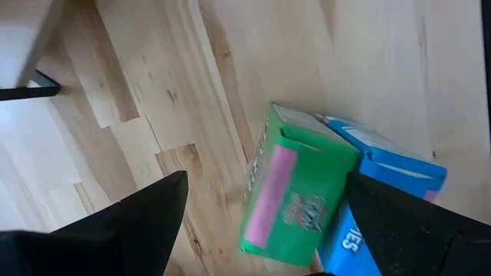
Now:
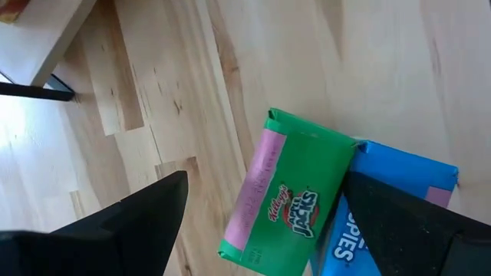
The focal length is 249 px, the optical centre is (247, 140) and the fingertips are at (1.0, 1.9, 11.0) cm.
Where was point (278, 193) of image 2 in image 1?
[292, 201]
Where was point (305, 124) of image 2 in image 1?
[314, 137]
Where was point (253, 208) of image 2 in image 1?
[270, 213]
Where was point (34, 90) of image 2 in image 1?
[19, 92]
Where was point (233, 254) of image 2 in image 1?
[253, 249]
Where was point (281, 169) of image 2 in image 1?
[294, 182]
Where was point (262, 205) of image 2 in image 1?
[279, 212]
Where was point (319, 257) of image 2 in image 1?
[325, 245]
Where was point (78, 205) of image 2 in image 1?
[84, 194]
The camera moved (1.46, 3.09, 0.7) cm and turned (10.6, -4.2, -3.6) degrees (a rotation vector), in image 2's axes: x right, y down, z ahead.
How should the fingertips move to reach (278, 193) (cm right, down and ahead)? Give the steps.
Same point in image 1: (292, 201)
Lens distortion: small
Without the rotation = (292, 201) rotated by (-10.6, 4.2, 3.6) degrees = (309, 258)
Disparity in y = 258 − 193 = 65 px
Pixels from centre = 258 − 140 = 118 px
Depth = (focal length × move down − pixels from centre × move ahead) / disparity = (249 × 3.09 − 118 × 0.7) / 65 = (769.41 − 82.6) / 65 = 686.81 / 65 = 10.6 cm
Right of the camera = (x − centre x) × depth / focal length = (278 − 247) × 10.6 / 249 = 1.3 cm
Down from the camera = (y − centre y) × depth / focal length = (193 − 140) × 10.6 / 249 = 2.3 cm
Offset = (right, down, depth) − fingertips = (1.3, 2.3, 10.6) − (1.0, 1.9, 11.0) = (0.3, 0.4, -0.4) cm
Between the fingers? yes
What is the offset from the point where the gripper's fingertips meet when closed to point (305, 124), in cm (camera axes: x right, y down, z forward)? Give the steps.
Same point in image 1: (314, 137)
Lens distortion: small
Without the rotation = (314, 137) rotated by (-10.6, 4.2, 3.6) degrees = (334, 189)
Disparity in y = 189 − 124 = 65 px
Pixels from centre = 189 − 140 = 49 px
Depth = (focal length × move down − pixels from centre × move ahead) / disparity = (249 × 3.09 − 49 × 0.7) / 65 = (769.41 − 34.3) / 65 = 735.11 / 65 = 11.3 cm
Right of the camera = (x − centre x) × depth / focal length = (305 − 247) × 11.3 / 249 = 2.6 cm
Down from the camera = (y − centre y) × depth / focal length = (124 − 140) × 11.3 / 249 = -0.7 cm
Offset = (right, down, depth) − fingertips = (2.6, -0.7, 11.3) − (1.0, 1.9, 11.0) = (1.6, -2.6, 0.3) cm
Between the fingers? no
